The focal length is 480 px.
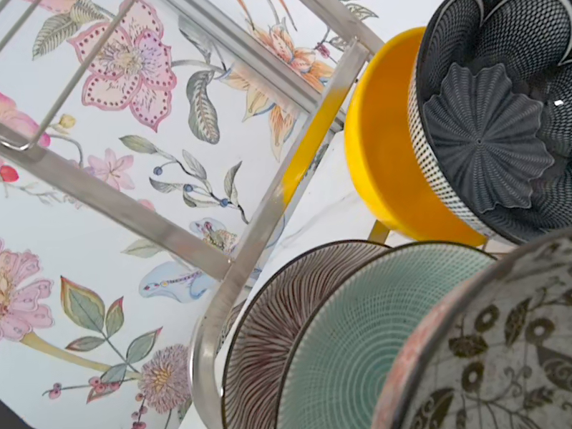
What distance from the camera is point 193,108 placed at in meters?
0.765

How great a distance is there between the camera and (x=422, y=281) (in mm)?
165

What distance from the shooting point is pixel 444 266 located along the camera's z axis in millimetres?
165

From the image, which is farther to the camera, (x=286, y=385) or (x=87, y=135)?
(x=87, y=135)

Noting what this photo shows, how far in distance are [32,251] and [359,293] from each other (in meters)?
0.645

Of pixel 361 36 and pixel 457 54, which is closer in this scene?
pixel 457 54

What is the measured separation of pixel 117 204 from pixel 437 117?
156 millimetres

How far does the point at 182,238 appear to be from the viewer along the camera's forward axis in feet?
0.823

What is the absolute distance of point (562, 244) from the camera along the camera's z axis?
10.2cm

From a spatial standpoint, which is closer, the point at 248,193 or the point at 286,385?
the point at 286,385

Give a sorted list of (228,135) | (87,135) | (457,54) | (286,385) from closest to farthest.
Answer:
(286,385) → (457,54) → (87,135) → (228,135)

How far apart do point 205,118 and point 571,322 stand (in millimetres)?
692

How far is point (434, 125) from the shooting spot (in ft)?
0.726

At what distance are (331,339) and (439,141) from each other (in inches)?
4.50

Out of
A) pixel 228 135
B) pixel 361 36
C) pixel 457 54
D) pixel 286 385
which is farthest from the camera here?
pixel 228 135

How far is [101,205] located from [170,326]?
0.544 m

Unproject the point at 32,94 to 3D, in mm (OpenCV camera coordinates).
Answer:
(-327, -151, 698)

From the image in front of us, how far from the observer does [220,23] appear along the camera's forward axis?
2.442 ft

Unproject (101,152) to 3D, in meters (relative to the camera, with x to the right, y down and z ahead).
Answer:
(-0.250, -0.082, 0.724)

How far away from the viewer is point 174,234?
24.9cm

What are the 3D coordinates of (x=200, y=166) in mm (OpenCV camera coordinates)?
(-125, -71, 769)

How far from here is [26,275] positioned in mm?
697
